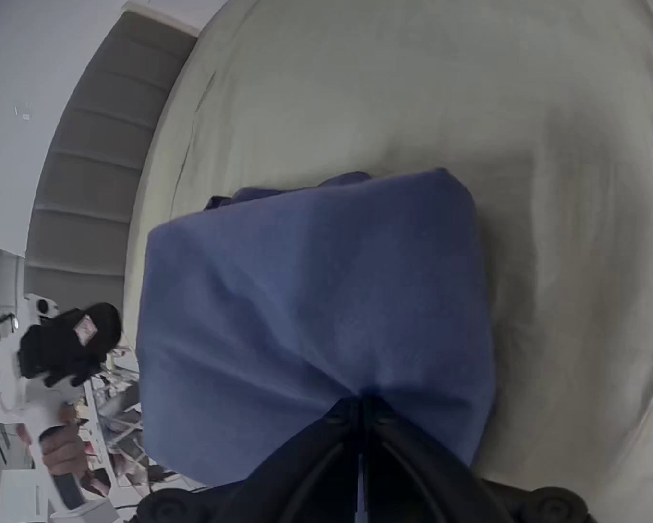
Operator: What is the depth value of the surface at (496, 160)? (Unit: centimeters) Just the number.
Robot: 7.8
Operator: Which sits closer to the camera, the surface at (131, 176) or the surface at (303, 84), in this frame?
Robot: surface at (303, 84)
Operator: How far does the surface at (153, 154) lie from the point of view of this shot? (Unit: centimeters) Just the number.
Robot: 56.9
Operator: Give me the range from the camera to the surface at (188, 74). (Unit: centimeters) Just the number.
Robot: 51.5
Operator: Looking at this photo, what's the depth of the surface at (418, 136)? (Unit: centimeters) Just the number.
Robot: 10.0
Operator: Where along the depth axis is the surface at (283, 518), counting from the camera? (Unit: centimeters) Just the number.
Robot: 4.1
